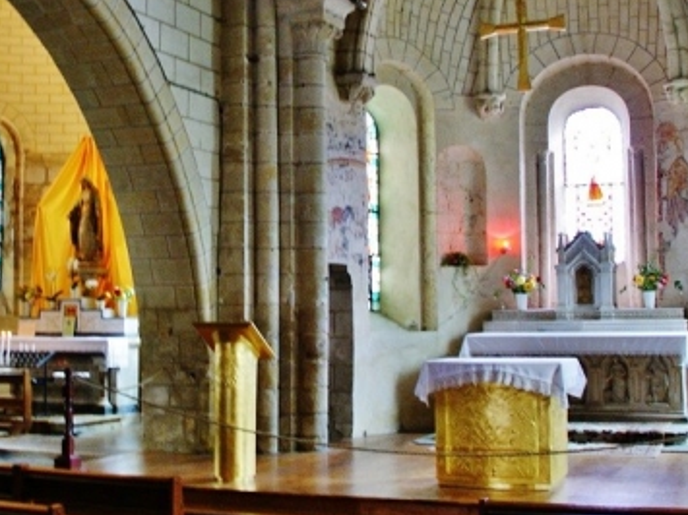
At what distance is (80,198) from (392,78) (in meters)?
4.01

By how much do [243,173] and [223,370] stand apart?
2574 millimetres

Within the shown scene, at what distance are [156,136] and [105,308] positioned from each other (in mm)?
4637

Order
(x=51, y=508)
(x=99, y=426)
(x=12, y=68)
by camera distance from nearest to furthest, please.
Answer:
(x=51, y=508) < (x=99, y=426) < (x=12, y=68)

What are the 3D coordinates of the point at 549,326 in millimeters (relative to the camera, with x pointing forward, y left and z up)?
(14307, -2327, -778)

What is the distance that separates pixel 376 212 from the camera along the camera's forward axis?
14977mm

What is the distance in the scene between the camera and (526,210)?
15430 millimetres

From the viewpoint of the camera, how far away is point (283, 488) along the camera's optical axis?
27.9 feet

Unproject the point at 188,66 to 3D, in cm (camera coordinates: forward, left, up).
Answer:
(1032, 131, 161)

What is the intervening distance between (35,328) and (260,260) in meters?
4.28

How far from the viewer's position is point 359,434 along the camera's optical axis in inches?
509

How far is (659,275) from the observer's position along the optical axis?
14.4 meters

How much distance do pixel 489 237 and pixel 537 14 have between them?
2797 mm

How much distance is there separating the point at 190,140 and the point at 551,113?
662 centimetres

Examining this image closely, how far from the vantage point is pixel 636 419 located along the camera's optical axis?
44.5 ft

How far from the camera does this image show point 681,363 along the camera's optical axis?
43.8 feet

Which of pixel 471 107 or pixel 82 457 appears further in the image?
pixel 471 107

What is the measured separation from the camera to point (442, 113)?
15.1 m

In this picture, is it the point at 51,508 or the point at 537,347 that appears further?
the point at 537,347

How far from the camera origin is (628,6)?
1492 cm

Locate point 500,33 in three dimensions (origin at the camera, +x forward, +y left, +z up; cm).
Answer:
(1376, -173, 248)

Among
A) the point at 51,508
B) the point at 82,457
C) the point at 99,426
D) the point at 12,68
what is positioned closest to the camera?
the point at 51,508
